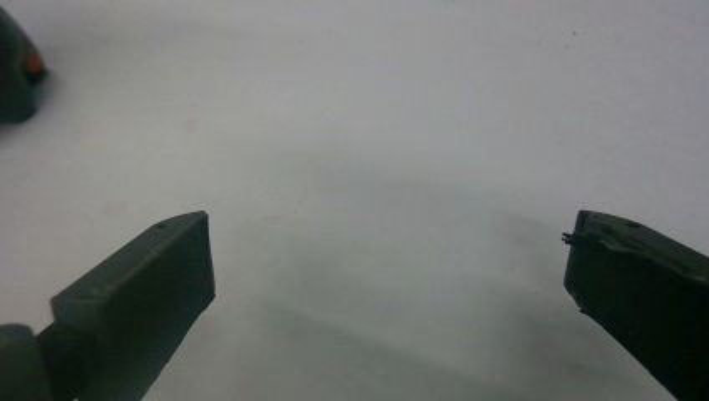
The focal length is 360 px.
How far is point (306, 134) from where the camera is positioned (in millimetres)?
148

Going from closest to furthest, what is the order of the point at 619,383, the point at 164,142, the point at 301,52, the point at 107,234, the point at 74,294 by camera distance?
the point at 74,294, the point at 619,383, the point at 107,234, the point at 164,142, the point at 301,52

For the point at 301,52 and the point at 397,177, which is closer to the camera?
the point at 397,177

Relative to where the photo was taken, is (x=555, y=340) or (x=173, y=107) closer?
(x=555, y=340)

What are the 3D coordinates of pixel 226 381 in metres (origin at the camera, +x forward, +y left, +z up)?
(0.102, 0.036, -0.051)

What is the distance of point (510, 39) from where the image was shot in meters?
0.171

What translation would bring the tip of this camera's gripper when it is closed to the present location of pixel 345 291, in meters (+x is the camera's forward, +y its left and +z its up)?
(0.002, 0.011, -0.020)

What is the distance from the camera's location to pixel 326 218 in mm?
128

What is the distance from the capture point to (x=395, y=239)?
12.2cm

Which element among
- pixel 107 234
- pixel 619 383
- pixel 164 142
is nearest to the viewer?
pixel 619 383

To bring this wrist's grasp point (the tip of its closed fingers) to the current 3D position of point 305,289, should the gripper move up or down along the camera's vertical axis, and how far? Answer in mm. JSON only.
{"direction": "down", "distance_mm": 20}

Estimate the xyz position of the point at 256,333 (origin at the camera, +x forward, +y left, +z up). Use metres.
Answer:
(0.109, 0.029, -0.040)

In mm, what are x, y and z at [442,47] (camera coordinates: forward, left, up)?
(171, -42, 73)

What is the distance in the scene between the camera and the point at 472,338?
0.105m

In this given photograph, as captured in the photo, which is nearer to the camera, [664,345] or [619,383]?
[664,345]

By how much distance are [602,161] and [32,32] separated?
0.284 m

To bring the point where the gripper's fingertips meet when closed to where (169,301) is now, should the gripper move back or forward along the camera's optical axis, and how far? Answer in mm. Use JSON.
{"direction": "back", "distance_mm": 41}

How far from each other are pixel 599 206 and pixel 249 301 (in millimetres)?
121

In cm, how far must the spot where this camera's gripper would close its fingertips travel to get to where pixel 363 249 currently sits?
1.3

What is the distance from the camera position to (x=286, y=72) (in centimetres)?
16.7

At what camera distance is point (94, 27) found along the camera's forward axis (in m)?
0.195

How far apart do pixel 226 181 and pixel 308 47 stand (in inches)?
3.22

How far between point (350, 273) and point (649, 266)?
76 millimetres

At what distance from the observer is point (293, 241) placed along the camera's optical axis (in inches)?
4.86

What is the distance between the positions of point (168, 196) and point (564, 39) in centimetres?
18.8

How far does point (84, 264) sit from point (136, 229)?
0.064ft

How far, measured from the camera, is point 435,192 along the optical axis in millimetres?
130
